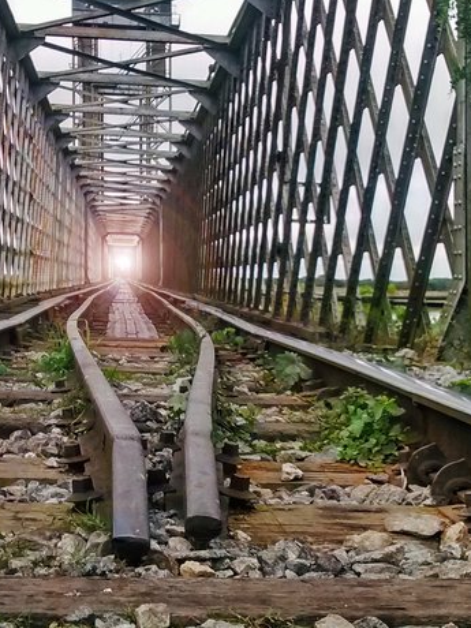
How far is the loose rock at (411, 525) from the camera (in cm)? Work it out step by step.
Endpoints: (384, 523), (444, 527)
Physical size: about 14.5 cm
Apparent size = sqrt((444 - 384)^2 + (527 - 523)^2) = 60 px
Focal length: about 870 px
Distance from the camera = focal length * physical size / apparent size = 870 * 14.5 / 60 = 210.2 cm
